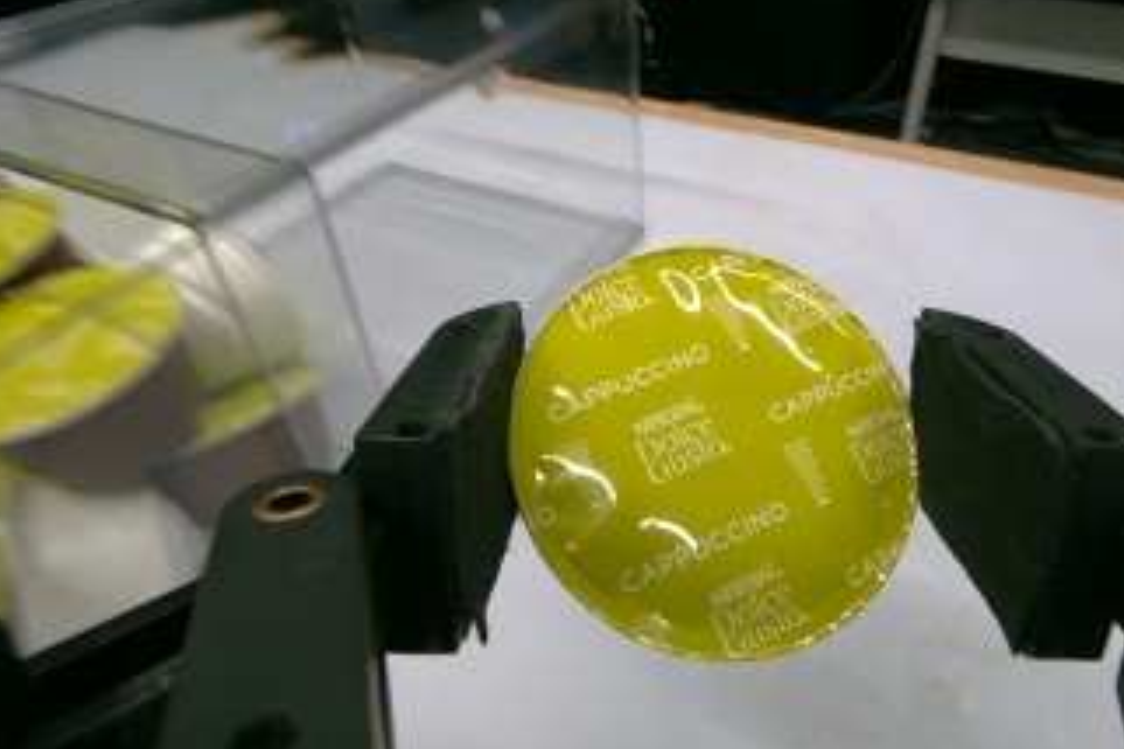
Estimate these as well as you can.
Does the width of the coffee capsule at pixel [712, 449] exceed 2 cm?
yes
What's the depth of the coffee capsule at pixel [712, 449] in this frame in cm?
8.5 cm
